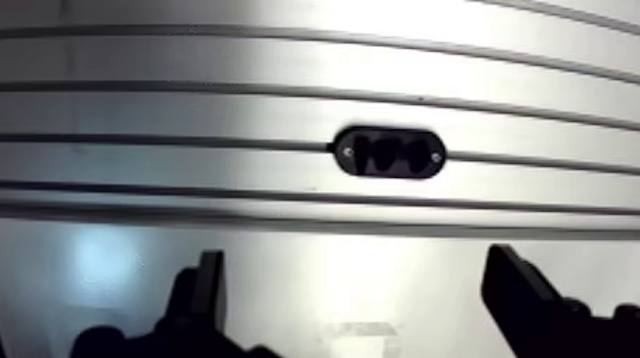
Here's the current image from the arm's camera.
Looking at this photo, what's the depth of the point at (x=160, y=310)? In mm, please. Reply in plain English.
The point at (x=160, y=310) is at a depth of 525 millimeters.
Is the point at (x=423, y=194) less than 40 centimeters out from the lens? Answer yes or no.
no
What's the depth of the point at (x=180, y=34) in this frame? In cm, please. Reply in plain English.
From the viewpoint of this photo, the point at (x=180, y=34) is 42.9 centimeters away.
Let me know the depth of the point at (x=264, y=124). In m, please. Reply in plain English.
The camera is separated from the point at (x=264, y=124) by 0.469 meters.
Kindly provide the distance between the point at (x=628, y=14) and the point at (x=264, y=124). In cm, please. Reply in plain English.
A string stretched from the point at (x=628, y=14) to the point at (x=264, y=124) would measure 37.4 centimeters.
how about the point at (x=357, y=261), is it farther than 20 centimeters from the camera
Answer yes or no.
yes
